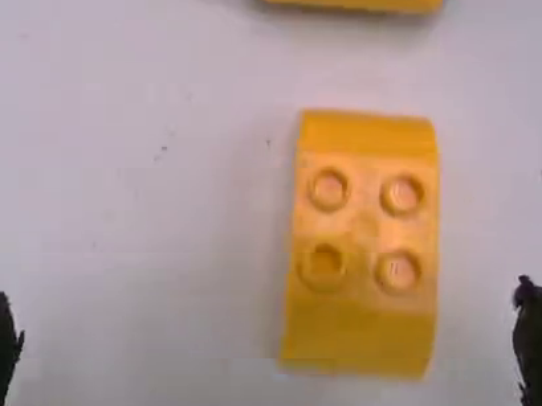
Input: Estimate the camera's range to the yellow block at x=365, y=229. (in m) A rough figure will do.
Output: 0.11 metres
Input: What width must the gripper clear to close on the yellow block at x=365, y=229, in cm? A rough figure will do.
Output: 3 centimetres
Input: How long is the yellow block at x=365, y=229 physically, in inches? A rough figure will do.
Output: 2 inches
